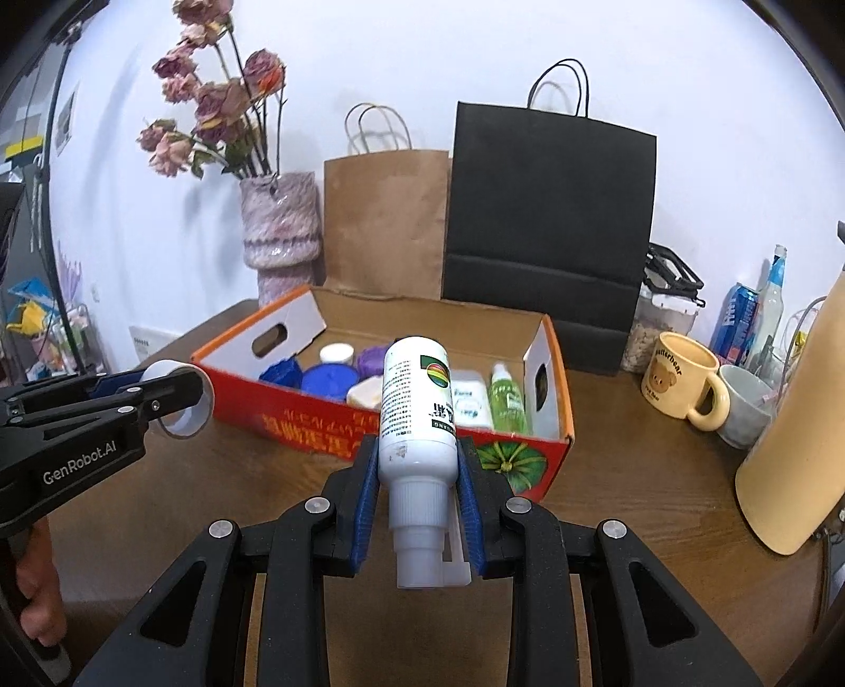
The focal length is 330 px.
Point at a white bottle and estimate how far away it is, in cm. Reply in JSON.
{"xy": [418, 444], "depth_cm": 10.0}
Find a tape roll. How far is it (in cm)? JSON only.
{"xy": [186, 423], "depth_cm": 14.4}
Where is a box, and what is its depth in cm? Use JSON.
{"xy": [312, 318], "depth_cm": 43.1}
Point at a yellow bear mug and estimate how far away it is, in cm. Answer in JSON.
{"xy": [682, 370], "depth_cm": 27.9}
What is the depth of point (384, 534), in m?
0.197
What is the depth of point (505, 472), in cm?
20.5
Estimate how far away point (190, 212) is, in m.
0.568
